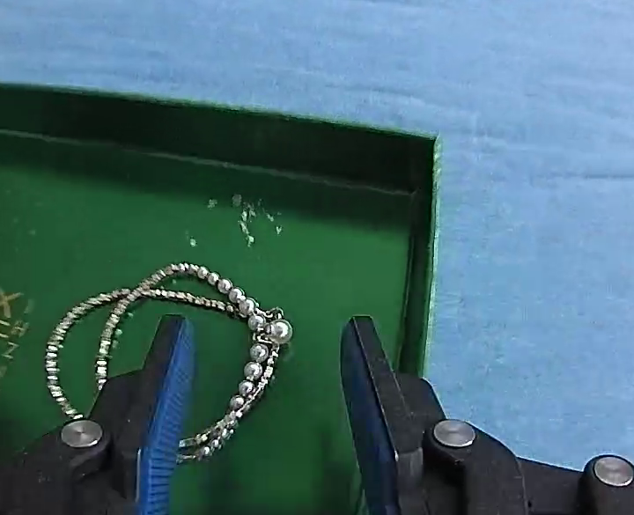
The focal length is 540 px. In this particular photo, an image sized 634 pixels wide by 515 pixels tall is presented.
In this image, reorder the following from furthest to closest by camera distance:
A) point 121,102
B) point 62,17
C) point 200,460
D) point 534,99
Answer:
point 62,17
point 534,99
point 121,102
point 200,460

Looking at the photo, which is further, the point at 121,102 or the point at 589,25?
the point at 589,25

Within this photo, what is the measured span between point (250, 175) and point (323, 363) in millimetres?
82

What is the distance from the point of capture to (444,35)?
281mm

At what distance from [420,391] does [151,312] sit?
121 mm

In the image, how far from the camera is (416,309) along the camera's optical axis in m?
0.170

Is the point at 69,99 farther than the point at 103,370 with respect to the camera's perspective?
Yes

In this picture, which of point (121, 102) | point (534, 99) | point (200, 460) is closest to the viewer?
point (200, 460)

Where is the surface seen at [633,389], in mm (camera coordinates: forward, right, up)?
(175, 119, -53)

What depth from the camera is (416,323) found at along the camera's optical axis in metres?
0.163

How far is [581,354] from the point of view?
0.184 metres

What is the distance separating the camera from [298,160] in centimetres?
20.8

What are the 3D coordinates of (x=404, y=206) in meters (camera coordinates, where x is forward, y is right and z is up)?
(0.208, 0.034, 0.019)

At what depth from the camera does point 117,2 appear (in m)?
0.292

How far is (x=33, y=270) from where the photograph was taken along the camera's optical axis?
0.192 metres

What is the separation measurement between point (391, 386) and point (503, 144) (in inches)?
7.04

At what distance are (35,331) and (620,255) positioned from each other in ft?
0.769

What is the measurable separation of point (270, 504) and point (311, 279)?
0.080 metres

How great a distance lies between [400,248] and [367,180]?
0.099 feet

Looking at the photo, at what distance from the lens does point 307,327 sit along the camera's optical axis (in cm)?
18.6

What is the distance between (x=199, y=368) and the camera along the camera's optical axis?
17.7 cm

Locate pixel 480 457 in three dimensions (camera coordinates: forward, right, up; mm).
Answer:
(73, 24, -29)

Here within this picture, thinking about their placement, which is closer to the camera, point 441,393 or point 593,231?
point 441,393
